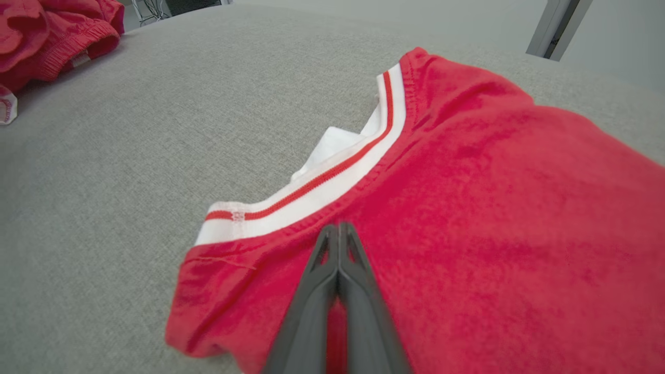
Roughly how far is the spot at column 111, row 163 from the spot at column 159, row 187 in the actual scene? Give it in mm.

Close to 46 millimetres.

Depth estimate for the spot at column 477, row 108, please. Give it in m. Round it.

Maybe 0.13 metres.

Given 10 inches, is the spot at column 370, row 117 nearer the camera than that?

Yes.

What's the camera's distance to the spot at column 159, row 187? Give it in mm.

141 millimetres.

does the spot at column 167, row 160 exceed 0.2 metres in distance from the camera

No.

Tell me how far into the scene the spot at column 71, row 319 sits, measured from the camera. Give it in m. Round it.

Around 0.10 metres.

